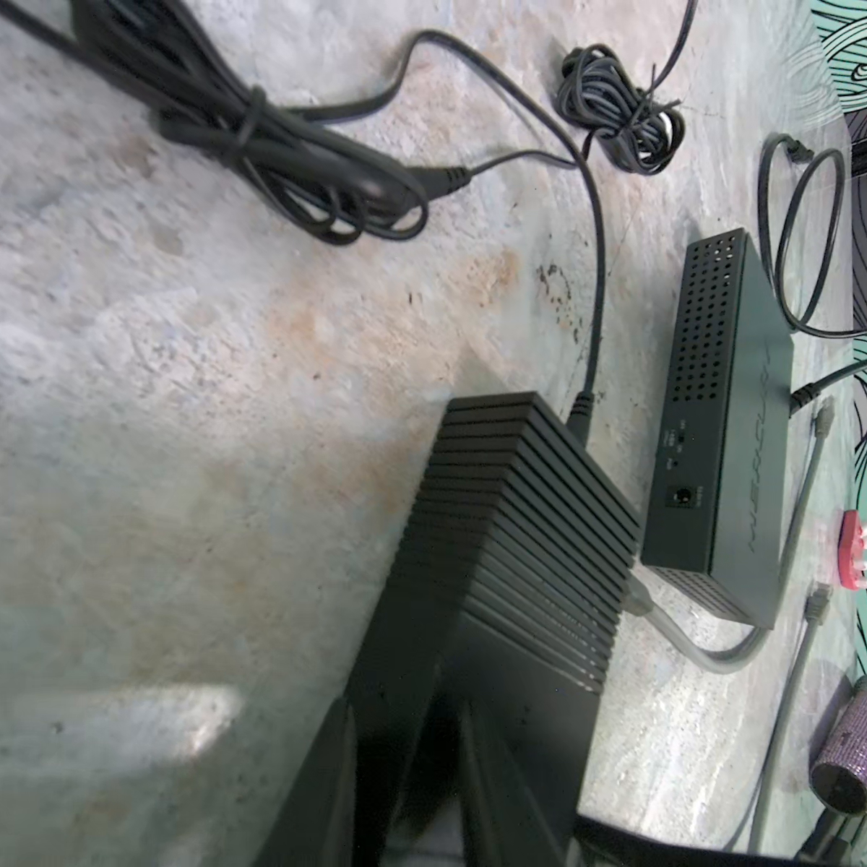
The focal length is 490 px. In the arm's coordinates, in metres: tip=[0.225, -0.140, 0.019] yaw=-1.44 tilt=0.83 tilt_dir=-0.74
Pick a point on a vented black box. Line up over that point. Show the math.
Vented black box: pixel (495, 618)
Going straight down, the gripper lands at: (396, 727)
Error right in the picture: about 0.018 m
Error up in the picture: about 0.018 m
Picture right, in the arm's axes = (cos(yaw), sin(yaw)) = (cos(-1.44), sin(-1.44)) = (0.130, -0.991)
Picture up, in the arm's axes = (-sin(yaw), cos(yaw)) = (0.991, 0.130)
Move = error right * picture right + error up * picture up = 0.018 * (0.130, -0.991) + 0.018 * (0.991, 0.130) = (0.020, -0.015) m
New position = tip + move = (0.225, -0.140) + (0.020, -0.015) = (0.245, -0.155) m
Length of the move = sqrt(0.020^2 + (-0.015)^2) = 0.025 m
Lined up before moving (within 0.02 m)? 0.025 >= 0.02, so no
